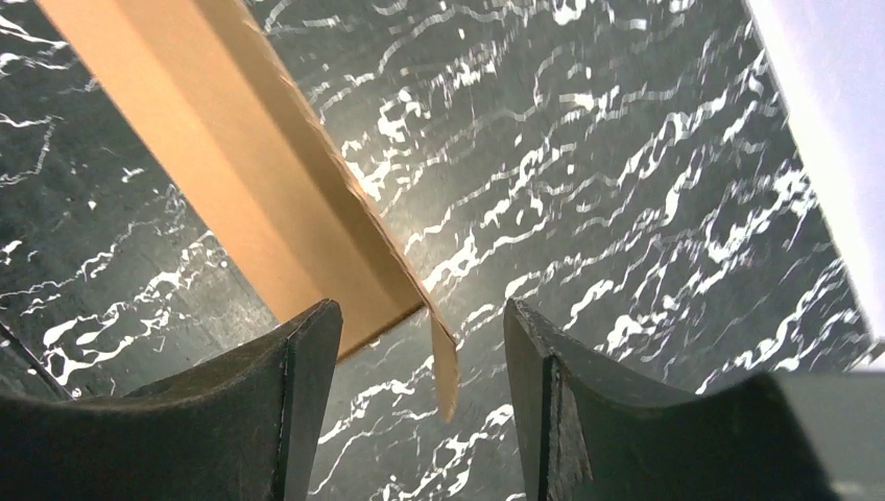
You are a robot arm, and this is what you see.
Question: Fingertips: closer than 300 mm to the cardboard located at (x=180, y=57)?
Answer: yes

